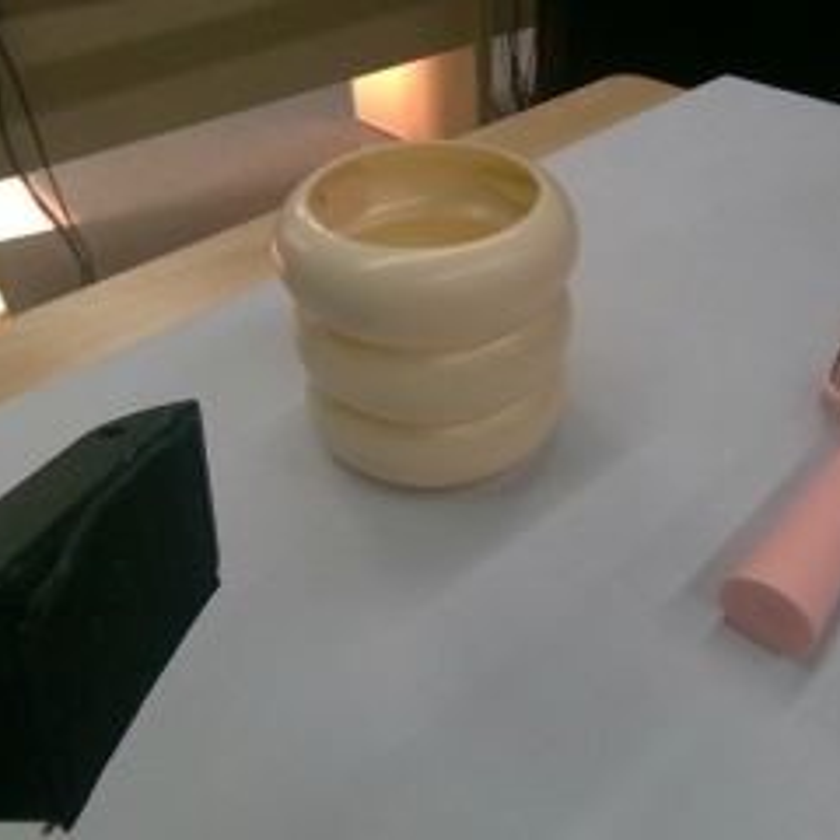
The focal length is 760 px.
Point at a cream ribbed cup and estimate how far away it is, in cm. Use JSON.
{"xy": [379, 278], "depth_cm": 22.3}
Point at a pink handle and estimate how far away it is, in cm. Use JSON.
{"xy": [782, 589], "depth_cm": 21.5}
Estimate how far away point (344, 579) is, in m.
0.256
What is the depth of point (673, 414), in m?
0.312
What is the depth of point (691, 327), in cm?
35.7
